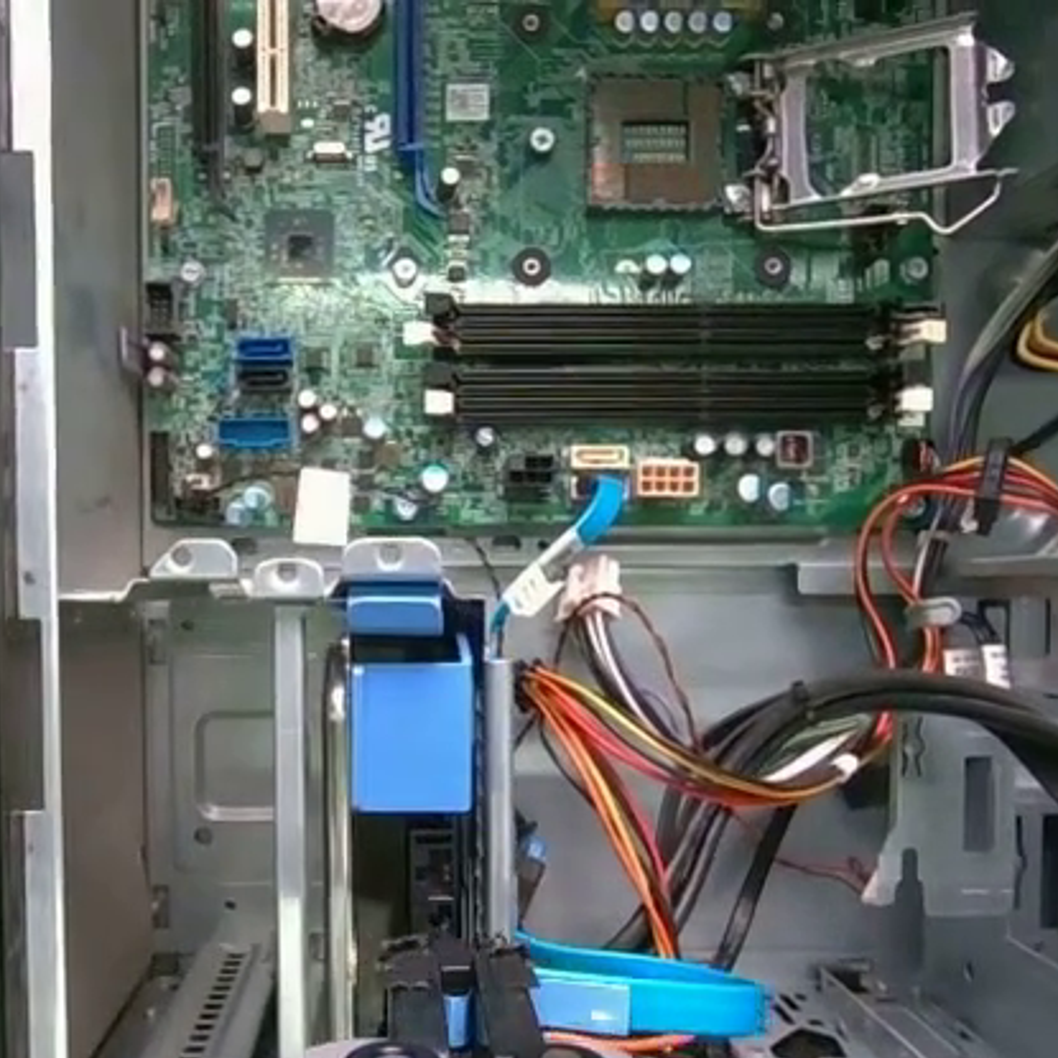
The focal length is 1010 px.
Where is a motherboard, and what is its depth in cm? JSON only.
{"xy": [465, 268], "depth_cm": 31.5}
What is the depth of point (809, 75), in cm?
30.9
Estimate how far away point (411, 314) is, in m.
0.317
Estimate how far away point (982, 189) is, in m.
0.291
